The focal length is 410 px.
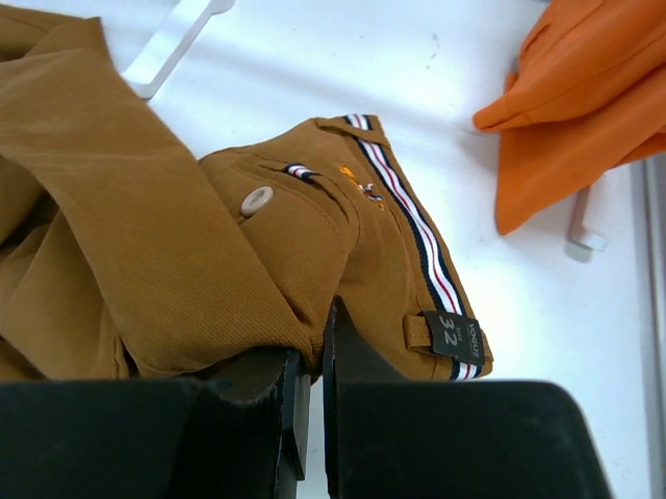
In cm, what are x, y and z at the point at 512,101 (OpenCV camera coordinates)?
(17.8, -15.2, 40.9)

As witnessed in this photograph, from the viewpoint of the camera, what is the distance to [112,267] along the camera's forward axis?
112 mm

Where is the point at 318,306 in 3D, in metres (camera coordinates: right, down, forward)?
(-0.005, 0.015, 0.116)

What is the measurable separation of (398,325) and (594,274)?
1.268 ft

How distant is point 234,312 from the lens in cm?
10.2

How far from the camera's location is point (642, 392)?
15.97 inches

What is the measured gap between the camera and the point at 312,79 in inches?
19.11

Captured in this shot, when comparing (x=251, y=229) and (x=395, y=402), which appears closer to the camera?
(x=395, y=402)

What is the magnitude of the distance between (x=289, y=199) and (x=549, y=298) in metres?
0.377

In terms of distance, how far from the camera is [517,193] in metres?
0.423

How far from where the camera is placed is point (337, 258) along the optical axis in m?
0.130

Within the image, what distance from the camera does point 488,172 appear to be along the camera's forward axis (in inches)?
18.53

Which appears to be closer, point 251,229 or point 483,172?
point 251,229

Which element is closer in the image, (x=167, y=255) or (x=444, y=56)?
(x=167, y=255)

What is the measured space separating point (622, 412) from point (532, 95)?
0.320 metres

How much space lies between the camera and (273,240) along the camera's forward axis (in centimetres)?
12.6

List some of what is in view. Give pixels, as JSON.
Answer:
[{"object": "white-and-red striped waistband", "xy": [414, 222]}]

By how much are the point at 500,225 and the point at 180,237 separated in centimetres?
39.5
